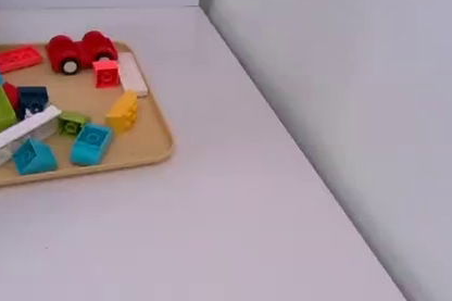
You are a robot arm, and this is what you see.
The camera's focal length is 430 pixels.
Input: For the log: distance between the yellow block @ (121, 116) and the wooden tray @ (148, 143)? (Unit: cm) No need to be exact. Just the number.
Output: 5
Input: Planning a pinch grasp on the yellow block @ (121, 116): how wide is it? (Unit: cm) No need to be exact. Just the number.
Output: 3
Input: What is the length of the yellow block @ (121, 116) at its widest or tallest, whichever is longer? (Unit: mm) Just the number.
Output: 52
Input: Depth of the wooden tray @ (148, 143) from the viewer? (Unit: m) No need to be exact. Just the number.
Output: 0.55
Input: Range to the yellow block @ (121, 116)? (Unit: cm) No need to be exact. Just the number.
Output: 53
